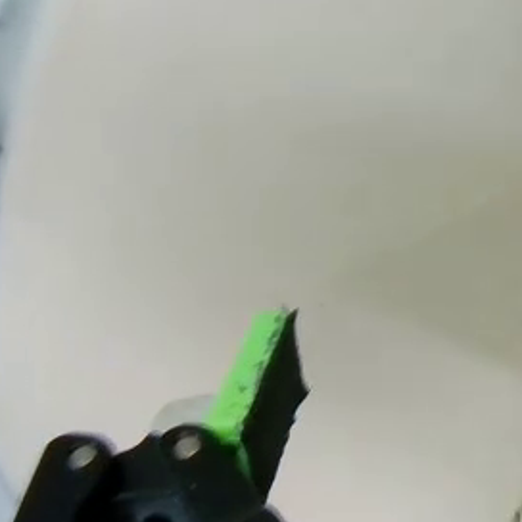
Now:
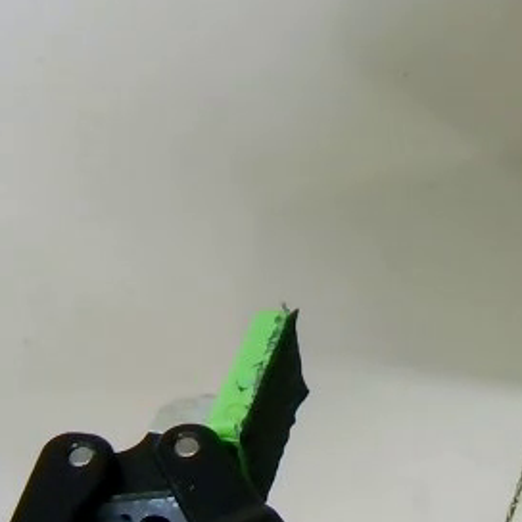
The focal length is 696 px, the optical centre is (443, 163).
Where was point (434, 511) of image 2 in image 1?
[416, 459]
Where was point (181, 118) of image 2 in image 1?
[270, 71]
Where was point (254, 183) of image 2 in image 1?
[317, 134]
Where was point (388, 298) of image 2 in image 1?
[408, 253]
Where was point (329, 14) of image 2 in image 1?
[396, 7]
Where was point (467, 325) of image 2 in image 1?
[470, 292]
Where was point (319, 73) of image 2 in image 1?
[382, 54]
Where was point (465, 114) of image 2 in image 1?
[495, 107]
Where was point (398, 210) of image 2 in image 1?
[427, 178]
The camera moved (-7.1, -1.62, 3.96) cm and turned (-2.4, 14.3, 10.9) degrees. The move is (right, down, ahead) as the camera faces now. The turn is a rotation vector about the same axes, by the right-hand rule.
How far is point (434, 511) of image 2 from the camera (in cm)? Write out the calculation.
Match in image 1: (416, 459)
Lens distortion: too large to triangulate
Depth ≈ 32.1 cm
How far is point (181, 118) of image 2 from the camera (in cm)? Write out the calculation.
Match in image 1: (270, 71)
Lens distortion: too large to triangulate
Depth ≈ 26.8 cm
